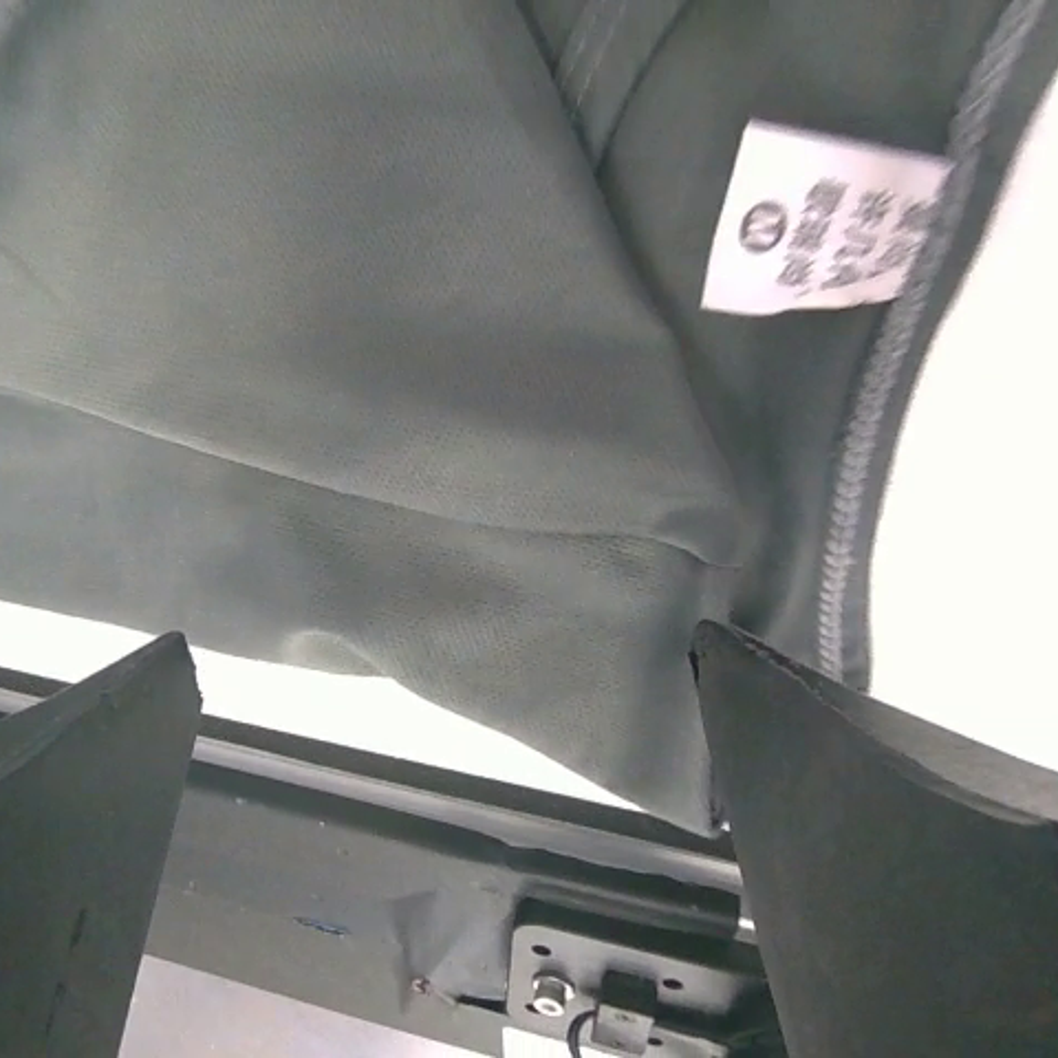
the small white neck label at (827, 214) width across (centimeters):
3
